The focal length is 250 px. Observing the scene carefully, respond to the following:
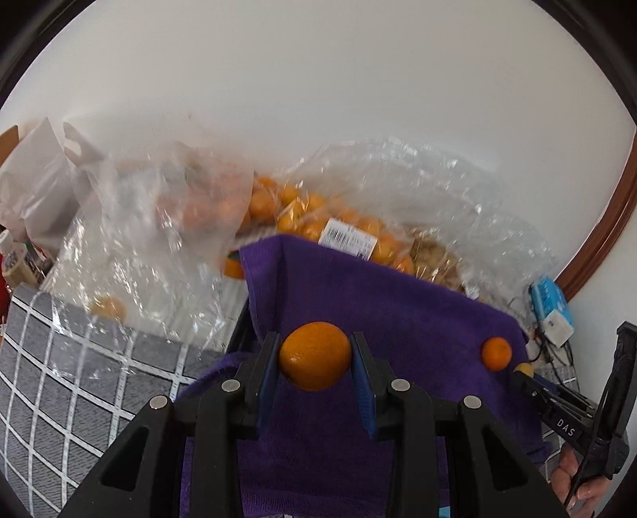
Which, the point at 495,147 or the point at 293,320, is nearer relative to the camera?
the point at 293,320

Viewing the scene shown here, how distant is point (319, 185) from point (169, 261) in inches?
6.87

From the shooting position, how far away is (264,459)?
0.392ft

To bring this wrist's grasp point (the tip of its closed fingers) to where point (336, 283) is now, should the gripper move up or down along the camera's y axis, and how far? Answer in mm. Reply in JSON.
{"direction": "up", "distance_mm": 28}

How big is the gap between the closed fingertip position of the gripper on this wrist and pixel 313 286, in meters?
0.093

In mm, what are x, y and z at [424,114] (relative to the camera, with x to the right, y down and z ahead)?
(142, -208, 240)

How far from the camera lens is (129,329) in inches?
5.63

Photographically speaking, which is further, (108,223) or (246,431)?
(108,223)

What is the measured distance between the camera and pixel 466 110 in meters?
0.223

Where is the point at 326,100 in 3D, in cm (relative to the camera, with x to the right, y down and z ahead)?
(1.4, -21.4, 24.3)

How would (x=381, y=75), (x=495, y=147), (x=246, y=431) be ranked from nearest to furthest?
(x=246, y=431) < (x=381, y=75) < (x=495, y=147)

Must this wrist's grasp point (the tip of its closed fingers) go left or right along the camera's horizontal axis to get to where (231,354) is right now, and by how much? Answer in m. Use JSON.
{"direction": "left", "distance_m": 0.049}

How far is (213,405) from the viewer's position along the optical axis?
6.5cm

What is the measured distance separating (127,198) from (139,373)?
5.78 inches

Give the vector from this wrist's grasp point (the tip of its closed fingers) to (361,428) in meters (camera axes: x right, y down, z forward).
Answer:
(0.034, 0.075, 0.020)

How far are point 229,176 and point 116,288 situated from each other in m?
0.159

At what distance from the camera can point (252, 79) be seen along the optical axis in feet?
0.733

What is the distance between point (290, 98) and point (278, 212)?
5.90 inches

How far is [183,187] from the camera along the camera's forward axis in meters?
0.185

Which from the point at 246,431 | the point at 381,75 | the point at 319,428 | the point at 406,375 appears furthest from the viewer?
the point at 381,75

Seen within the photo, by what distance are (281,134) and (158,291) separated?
240mm

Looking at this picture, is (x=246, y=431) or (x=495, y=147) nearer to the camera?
(x=246, y=431)

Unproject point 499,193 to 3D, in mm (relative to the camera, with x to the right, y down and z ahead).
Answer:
(299, -134, 296)

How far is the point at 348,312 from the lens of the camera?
0.220m

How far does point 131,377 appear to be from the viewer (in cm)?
12.5

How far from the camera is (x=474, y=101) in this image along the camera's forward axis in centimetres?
21.1

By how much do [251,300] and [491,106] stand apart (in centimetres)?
38.5
